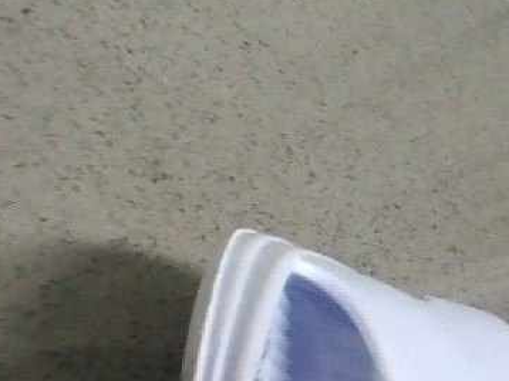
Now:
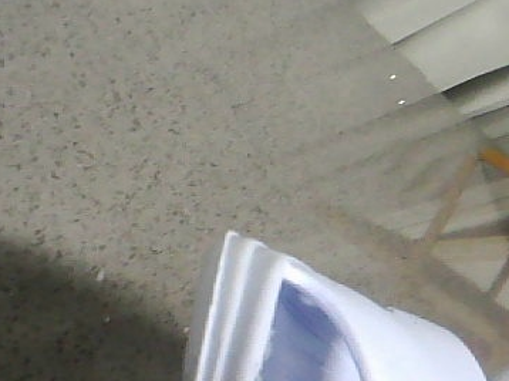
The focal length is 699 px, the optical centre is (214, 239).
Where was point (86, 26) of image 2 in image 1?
[250, 84]
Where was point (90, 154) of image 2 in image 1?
[269, 214]
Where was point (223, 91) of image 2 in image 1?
[397, 126]
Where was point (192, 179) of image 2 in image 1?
[377, 225]
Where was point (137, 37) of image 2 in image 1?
[301, 86]
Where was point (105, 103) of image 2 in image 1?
[278, 158]
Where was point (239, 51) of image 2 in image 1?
[408, 81]
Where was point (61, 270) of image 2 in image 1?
hidden
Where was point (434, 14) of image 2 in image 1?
out of view
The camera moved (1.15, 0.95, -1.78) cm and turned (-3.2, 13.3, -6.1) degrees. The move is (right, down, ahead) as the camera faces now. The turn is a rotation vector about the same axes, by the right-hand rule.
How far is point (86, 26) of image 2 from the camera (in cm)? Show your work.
Same point in image 1: (250, 84)
Lens distortion: small
With the camera's turn undone = (250, 84) rotated by (3.2, -13.3, 6.1) degrees = (105, 36)
Parallax in x = 105 - 86 = 19 px
Pixels from centre = 105 - 214 = -109 px
Depth = (focal length * move right - pixels from centre * move ahead) / parallax = (699 * 1.15 - (-109) * (-1.78)) / 19 = (803.85 - 194.02) / 19 = 609.83 / 19 = 32.1 cm
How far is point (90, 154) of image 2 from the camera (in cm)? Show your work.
Same point in image 1: (269, 214)
Lens distortion: small
With the camera's turn undone = (269, 214) rotated by (3.2, -13.3, 6.1) degrees = (110, 172)
Parallax in x = 110 - 90 = 20 px
Pixels from centre = 110 - 214 = -104 px
Depth = (focal length * move right - pixels from centre * move ahead) / parallax = (699 * 1.15 - (-104) * (-1.78)) / 20 = (803.85 - 185.12) / 20 = 618.73 / 20 = 30.9 cm
